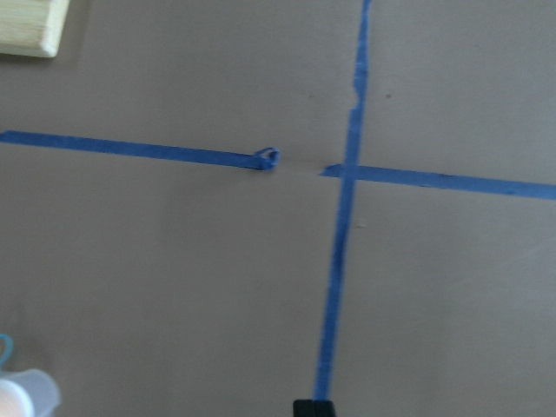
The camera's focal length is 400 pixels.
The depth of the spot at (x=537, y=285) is 268 millimeters.
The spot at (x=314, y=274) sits 276 millimeters from the camera.
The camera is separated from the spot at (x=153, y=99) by 296 millimeters.
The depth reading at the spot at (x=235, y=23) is 300 millimeters.
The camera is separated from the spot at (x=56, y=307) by 282 millimeters.
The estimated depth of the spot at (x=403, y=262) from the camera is 274 millimeters.
